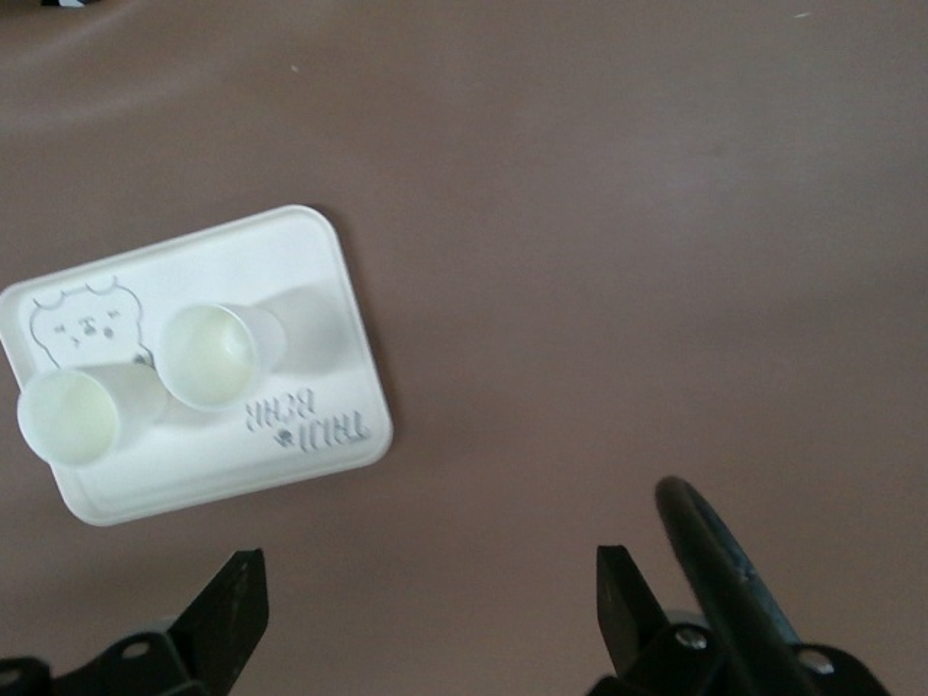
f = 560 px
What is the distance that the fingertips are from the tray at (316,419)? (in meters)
about 0.340 m
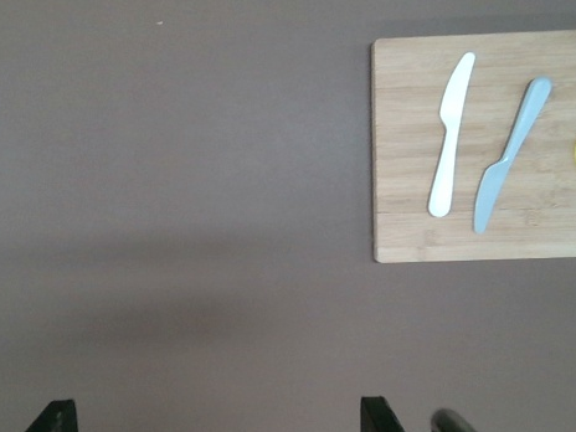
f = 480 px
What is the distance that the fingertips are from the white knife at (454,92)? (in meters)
about 0.449 m
